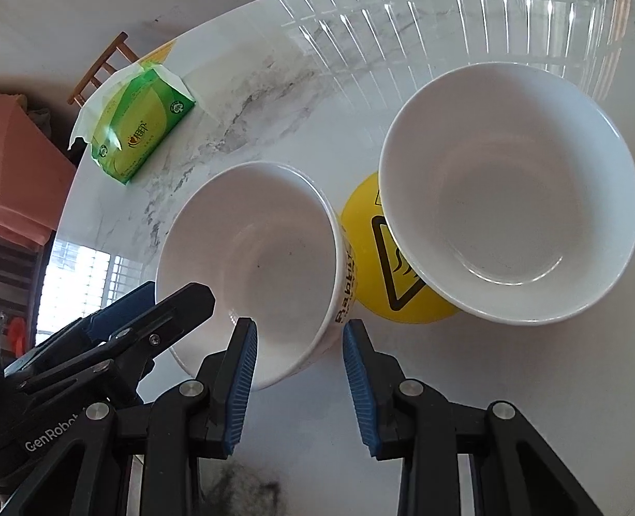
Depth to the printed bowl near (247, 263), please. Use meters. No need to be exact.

The range from the camera to the printed bowl near (247, 263) is 0.21 meters.

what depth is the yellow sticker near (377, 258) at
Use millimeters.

Relative to the camera, the yellow sticker near (377, 258) sits at a depth of 186 millimeters.

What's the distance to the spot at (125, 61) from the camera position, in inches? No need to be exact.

Seen from the camera, the spot at (125, 61) lies at a depth of 39 inches.

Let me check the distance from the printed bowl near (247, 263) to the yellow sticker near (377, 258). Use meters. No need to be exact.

Going straight from the printed bowl near (247, 263) to the yellow sticker near (377, 258) covers 0.08 meters.

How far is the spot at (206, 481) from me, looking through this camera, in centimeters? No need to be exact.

The spot at (206, 481) is at a depth of 20 centimeters.

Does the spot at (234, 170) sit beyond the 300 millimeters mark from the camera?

no

